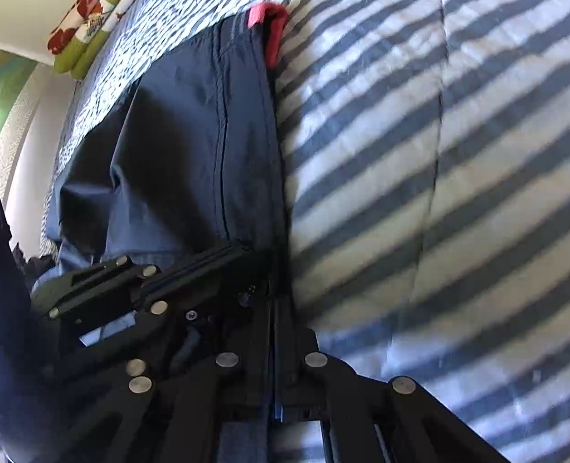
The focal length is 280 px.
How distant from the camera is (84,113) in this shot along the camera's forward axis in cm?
59.7

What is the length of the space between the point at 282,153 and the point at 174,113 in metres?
0.114

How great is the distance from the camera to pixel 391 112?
0.112 metres

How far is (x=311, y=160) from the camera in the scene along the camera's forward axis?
0.443ft

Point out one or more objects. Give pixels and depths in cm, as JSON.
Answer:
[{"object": "garment", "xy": [180, 135], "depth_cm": 19.3}, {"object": "quilt", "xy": [475, 144], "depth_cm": 8.9}]

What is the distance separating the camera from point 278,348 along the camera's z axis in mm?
86

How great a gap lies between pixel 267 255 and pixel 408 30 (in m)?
0.140

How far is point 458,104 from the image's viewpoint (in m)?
0.094

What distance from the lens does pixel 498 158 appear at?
0.083 metres

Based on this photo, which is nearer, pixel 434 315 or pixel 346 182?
pixel 434 315

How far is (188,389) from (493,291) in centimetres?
10.4

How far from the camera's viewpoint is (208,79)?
0.586 ft

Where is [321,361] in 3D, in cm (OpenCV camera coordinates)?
(1.1, 3.9, 7.8)

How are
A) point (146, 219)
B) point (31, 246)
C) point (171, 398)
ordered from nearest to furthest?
point (171, 398) → point (146, 219) → point (31, 246)

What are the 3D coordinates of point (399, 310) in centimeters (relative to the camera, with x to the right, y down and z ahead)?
(4.5, 3.1, 10.0)

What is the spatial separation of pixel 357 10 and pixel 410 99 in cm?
7.9

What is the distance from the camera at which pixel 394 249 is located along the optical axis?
106 millimetres

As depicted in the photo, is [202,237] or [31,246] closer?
[202,237]
